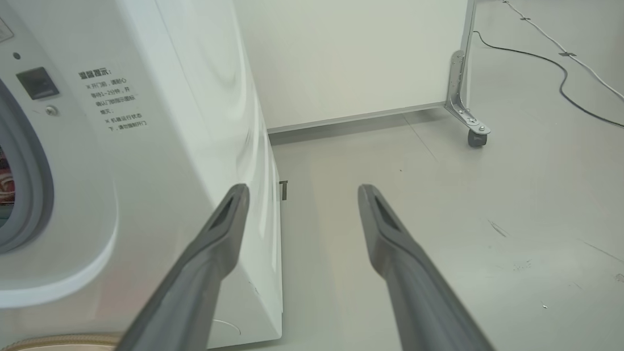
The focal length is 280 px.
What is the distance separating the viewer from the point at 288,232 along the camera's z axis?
1.838 ft

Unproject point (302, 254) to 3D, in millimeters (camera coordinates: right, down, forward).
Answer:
(-21, 146, 512)

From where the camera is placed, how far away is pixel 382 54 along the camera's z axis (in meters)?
0.711

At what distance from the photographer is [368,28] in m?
0.676

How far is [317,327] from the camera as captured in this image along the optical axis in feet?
1.298

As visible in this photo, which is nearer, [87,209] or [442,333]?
[442,333]

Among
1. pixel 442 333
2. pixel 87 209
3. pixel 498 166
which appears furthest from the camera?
pixel 498 166

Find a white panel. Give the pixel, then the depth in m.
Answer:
(354, 36), 0.681 m

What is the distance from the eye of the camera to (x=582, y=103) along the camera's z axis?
0.799 metres

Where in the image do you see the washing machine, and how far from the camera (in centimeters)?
(179,104), 18.3 centimeters

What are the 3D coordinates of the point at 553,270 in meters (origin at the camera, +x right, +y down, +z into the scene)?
(0.356, 0.140, 0.425)

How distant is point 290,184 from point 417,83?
422 mm

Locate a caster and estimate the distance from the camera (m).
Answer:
(475, 138), 0.706 m

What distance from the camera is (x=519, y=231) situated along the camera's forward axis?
0.496 metres

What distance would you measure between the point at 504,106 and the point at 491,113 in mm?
56

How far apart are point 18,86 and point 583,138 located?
950 mm

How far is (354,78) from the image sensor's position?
73.8cm

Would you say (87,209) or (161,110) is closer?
(161,110)

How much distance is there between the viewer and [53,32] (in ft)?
0.447

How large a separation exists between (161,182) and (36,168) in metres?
0.096
